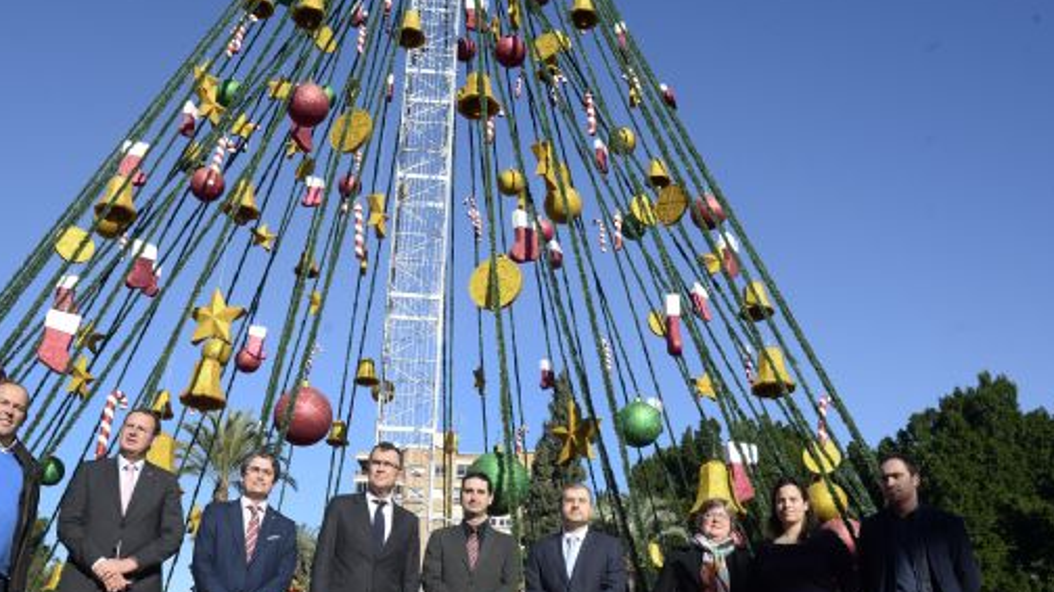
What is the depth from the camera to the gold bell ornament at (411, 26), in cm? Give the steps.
Opposite edges: (412, 8), (412, 49)
Actual size across the line of sight ≈ 29.2 cm
Apparent size = 49 - 8 = 41 px
Focal length ≈ 930 px
Distance = focal length * actual size / apparent size = 930 * 29.2 / 41 = 662.3 cm
